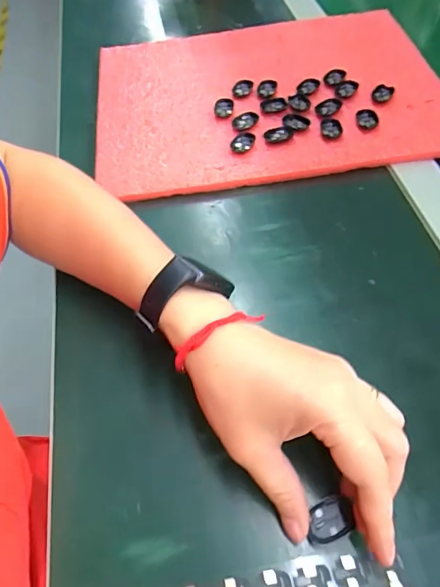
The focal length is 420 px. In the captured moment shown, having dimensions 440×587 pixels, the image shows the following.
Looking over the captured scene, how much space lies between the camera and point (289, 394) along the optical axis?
0.198 metres

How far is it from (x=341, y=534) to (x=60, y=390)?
0.191 meters

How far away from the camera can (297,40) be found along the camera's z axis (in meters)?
0.449

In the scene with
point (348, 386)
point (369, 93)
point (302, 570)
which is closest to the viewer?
point (348, 386)

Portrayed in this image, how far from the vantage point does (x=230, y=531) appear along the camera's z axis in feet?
0.769

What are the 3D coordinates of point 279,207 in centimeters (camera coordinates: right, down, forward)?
(5.0, -7.3, 35.9)

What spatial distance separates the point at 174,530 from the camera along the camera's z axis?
0.772ft

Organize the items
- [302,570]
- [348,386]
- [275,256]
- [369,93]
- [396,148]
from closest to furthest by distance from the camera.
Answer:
[348,386] < [302,570] < [275,256] < [396,148] < [369,93]

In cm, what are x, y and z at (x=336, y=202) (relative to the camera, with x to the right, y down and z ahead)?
(9.9, -7.7, 35.9)

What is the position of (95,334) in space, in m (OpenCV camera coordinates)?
(-0.089, 0.029, 0.302)

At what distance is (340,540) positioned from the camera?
0.227 meters

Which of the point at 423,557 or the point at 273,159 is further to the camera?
the point at 273,159

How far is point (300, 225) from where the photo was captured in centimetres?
34.8

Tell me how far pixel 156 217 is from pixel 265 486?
0.235m

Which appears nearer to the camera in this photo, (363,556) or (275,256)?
(363,556)

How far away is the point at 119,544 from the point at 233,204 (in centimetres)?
26.4

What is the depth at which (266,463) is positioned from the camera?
21.1 centimetres

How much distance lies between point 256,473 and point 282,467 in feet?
0.045

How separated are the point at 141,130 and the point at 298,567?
38.3cm

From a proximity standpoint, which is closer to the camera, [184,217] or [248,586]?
[248,586]

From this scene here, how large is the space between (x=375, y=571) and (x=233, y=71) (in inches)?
17.53

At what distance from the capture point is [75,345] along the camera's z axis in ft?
0.983

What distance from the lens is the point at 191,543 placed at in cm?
23.1
